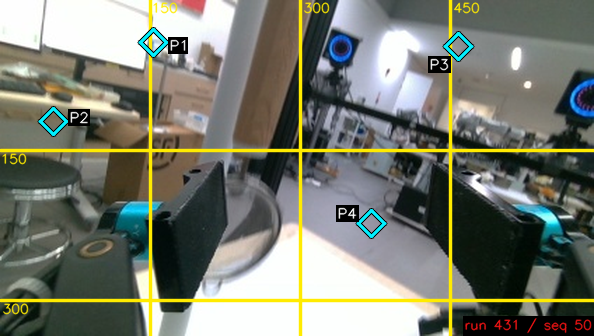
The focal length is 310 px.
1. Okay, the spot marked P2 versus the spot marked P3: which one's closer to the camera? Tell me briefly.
Pretty sure it's the spot marked P2.
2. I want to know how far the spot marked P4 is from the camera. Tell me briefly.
I'd estimate 9.8 feet.
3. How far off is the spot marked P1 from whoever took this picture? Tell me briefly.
It's about 8.3 feet away.
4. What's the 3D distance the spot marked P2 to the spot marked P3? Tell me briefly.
approx 18.3 feet
